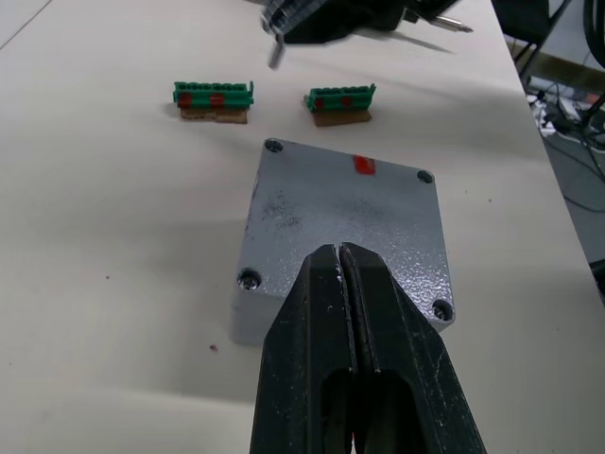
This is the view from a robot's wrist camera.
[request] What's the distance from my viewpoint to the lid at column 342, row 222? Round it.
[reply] 14 cm
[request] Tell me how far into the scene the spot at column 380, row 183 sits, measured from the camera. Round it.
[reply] 15 cm
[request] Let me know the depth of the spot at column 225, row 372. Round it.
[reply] 13 cm
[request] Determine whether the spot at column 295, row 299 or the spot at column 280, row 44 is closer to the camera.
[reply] the spot at column 295, row 299
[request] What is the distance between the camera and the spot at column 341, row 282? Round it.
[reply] 8 cm
